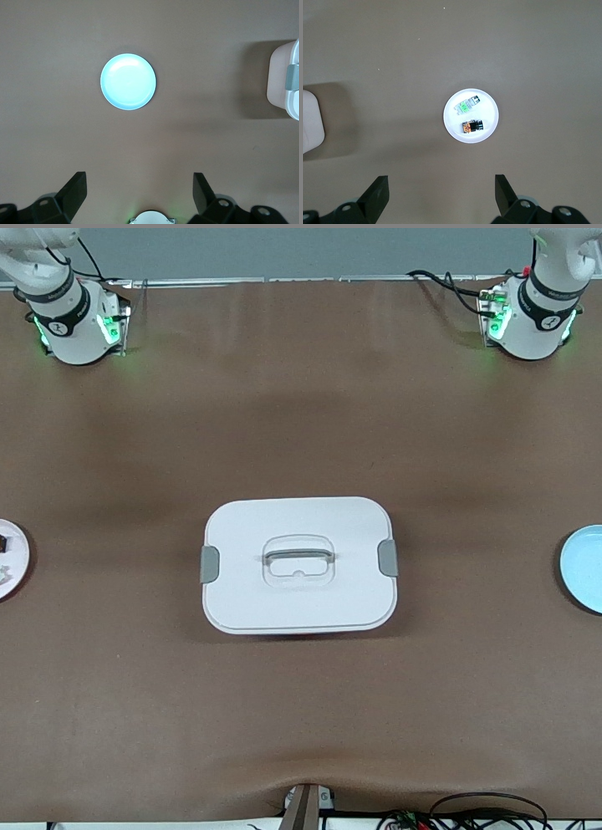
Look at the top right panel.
Query: Please tell me the depth of the orange switch seen at column 472, row 126 as seen from the camera. (Unit: metres)
Result: 0.598 m.
Query: Relative to where the hand is now, is the orange switch seen at column 472, row 126 left or right?
Result: Right.
